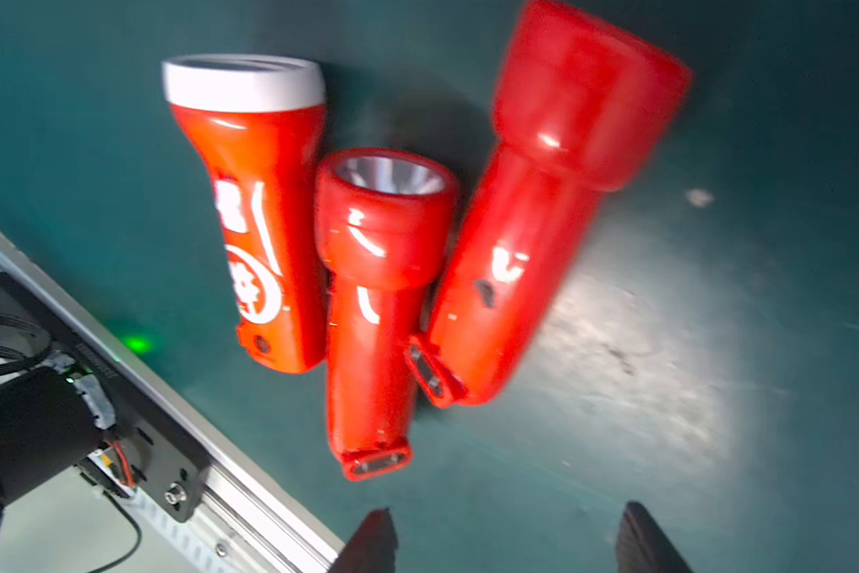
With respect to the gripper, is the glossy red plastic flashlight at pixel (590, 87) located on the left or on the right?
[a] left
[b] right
b

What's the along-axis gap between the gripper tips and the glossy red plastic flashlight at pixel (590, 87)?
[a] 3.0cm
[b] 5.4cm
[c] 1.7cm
b

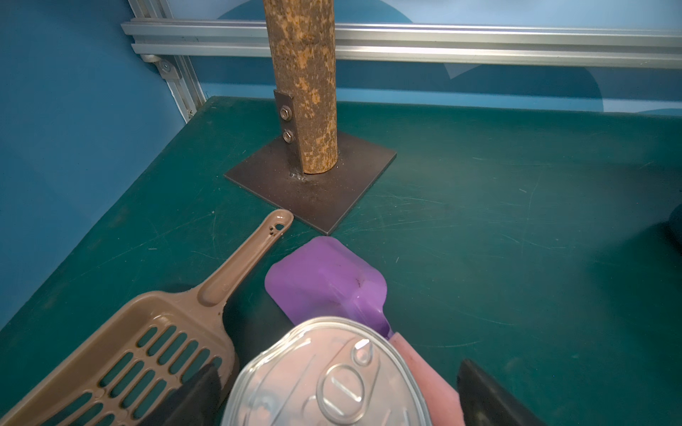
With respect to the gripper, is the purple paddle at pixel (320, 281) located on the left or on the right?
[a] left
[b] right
a

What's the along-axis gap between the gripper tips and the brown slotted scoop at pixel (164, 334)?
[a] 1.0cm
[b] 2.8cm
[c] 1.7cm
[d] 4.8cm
d

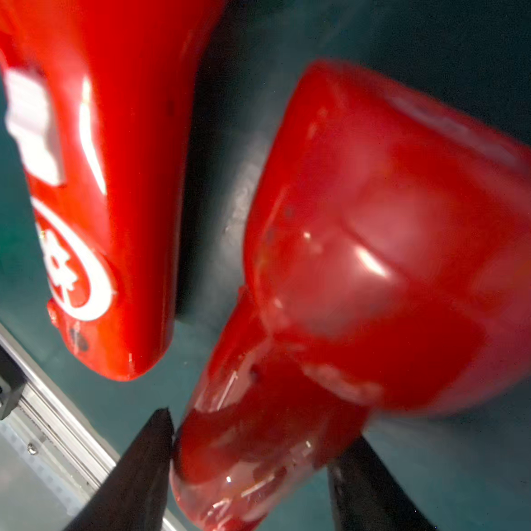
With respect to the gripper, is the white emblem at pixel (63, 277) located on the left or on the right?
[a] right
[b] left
b

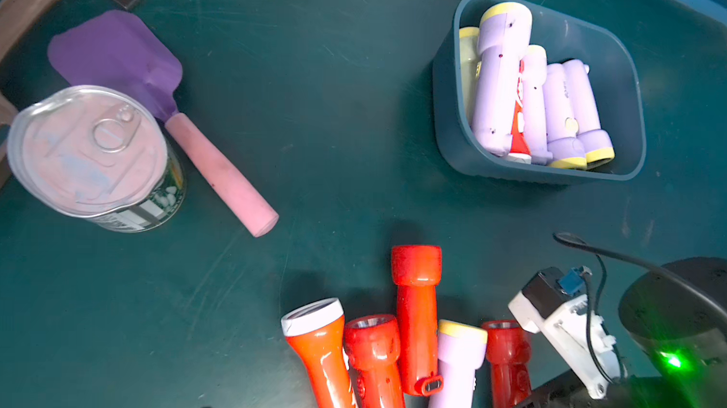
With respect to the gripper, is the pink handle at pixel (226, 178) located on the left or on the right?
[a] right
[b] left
b

